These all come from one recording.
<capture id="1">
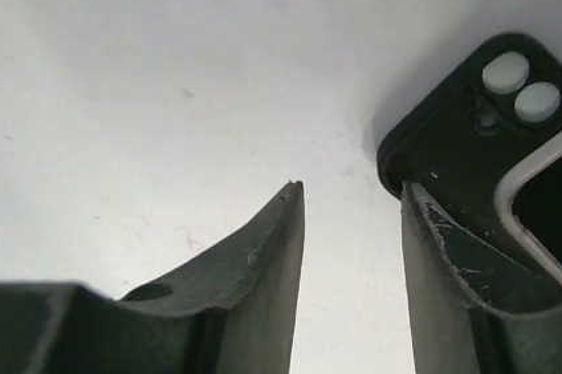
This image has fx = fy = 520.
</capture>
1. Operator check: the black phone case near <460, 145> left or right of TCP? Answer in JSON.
{"answer": "right"}
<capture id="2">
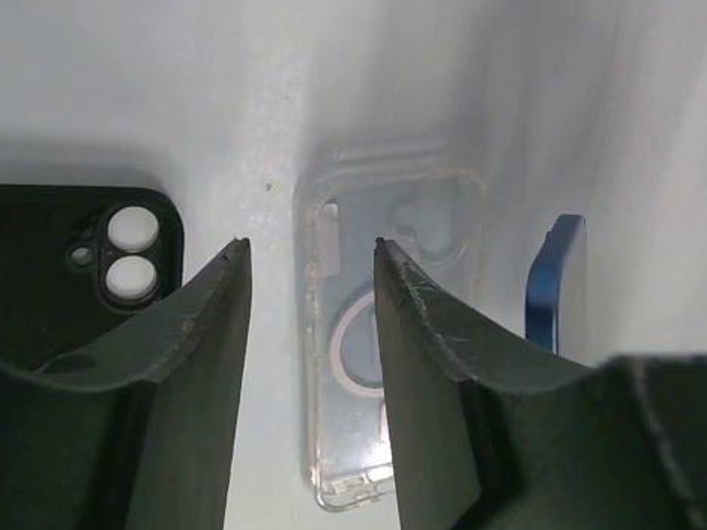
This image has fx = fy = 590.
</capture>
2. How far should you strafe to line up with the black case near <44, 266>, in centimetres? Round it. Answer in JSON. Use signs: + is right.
{"right_cm": -8}
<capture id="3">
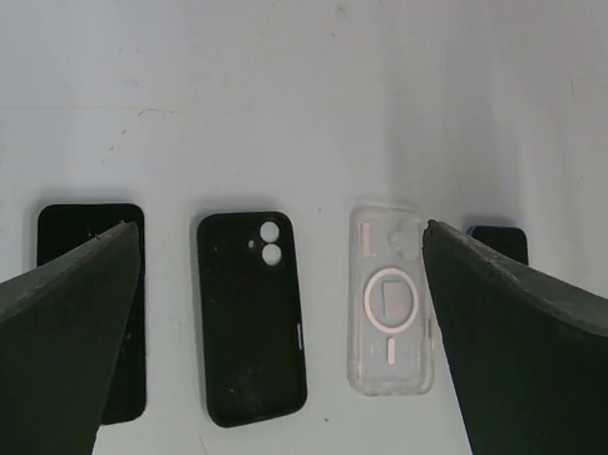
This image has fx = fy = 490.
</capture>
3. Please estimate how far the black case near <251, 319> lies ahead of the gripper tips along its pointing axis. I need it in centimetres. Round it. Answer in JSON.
{"answer_cm": 7}
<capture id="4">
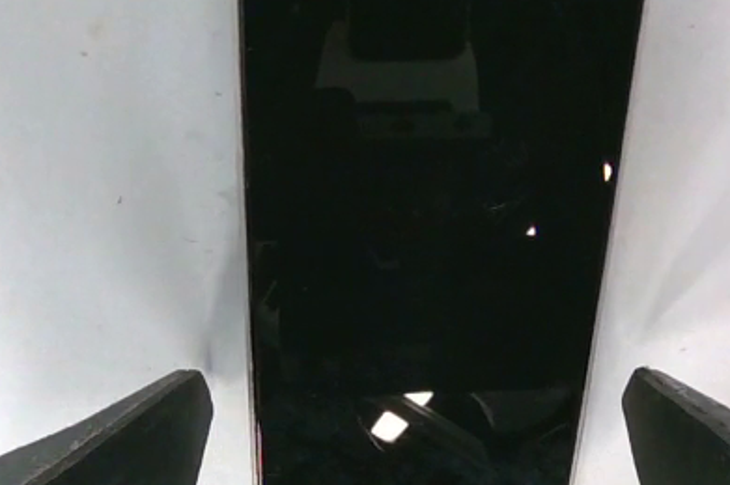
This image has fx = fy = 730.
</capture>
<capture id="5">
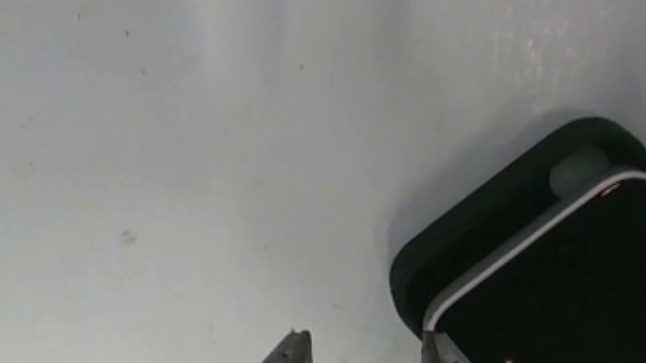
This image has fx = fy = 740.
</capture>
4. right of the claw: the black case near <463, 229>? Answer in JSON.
{"answer": true}
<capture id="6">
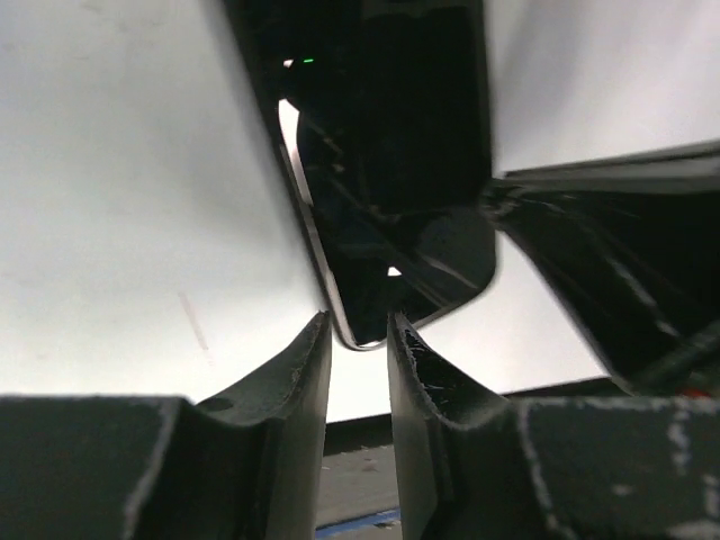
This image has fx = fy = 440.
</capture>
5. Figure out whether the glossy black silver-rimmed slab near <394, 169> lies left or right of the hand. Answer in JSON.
{"answer": "right"}
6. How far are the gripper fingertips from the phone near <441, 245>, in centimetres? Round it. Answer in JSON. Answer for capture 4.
{"answer_cm": 3}
